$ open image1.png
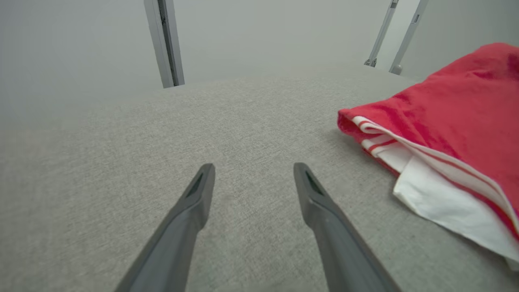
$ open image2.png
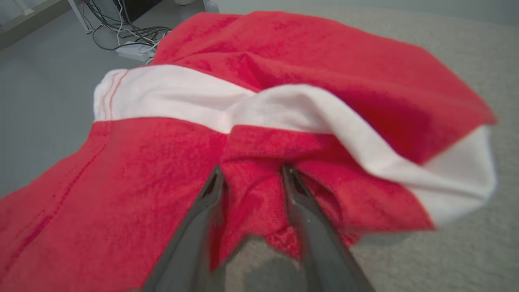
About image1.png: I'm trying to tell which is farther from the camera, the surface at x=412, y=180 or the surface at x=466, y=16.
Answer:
the surface at x=466, y=16
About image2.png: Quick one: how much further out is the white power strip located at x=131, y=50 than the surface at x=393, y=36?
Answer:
87.1 cm
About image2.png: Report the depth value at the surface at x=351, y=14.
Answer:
19.2 cm
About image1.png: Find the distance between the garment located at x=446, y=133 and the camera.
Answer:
16.3 cm
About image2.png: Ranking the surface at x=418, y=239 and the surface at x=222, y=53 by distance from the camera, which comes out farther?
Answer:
the surface at x=222, y=53
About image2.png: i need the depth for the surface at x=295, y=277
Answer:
7.9 cm
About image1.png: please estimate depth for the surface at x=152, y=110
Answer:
22.0 cm
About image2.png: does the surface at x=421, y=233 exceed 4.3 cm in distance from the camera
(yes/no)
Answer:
yes
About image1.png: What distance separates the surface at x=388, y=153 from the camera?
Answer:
16.8 cm
